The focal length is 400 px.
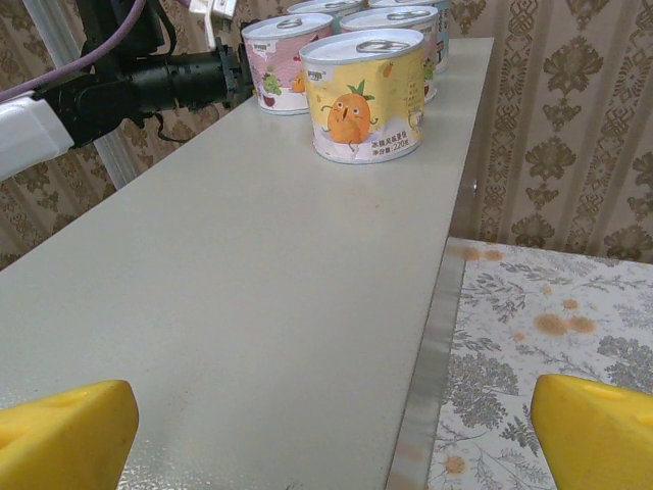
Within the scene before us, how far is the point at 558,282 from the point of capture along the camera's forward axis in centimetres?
61.7

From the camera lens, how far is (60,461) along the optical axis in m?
0.07

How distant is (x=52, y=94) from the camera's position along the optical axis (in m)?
0.36

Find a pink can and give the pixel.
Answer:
(281, 61)

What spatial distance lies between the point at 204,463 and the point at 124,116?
398 millimetres

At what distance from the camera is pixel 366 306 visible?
0.15 meters

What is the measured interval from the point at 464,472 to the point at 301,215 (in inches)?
14.55

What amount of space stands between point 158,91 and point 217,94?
0.206 ft

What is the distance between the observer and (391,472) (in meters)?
0.11

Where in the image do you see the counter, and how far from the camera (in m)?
[256,287], 0.170 m

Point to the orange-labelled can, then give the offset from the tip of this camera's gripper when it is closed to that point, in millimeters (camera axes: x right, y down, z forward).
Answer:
(362, 97), offset (17, -118, 129)

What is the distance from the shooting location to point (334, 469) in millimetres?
107

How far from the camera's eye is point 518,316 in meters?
0.57

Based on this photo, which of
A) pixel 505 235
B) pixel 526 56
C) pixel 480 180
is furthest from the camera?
pixel 505 235

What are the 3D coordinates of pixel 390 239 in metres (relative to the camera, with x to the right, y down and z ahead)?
(0.028, -0.002, 0.185)

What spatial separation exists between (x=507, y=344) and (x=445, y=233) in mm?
427

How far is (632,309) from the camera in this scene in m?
0.56

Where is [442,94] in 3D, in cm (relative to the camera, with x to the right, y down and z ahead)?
(9.3, -12.4, 32.8)

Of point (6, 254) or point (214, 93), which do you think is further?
point (6, 254)

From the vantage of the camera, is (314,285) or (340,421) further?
(314,285)
